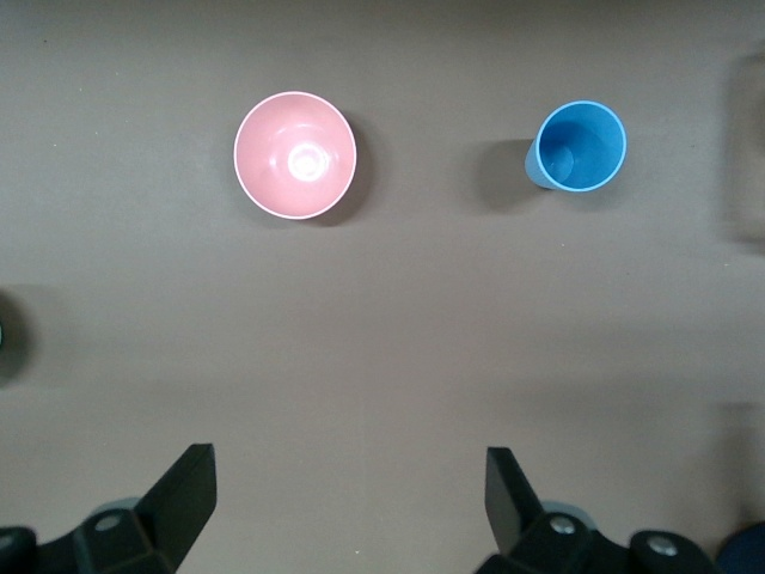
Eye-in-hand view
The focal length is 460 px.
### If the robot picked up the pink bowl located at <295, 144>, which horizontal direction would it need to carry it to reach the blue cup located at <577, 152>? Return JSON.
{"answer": "right"}

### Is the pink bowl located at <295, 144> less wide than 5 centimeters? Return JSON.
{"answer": false}

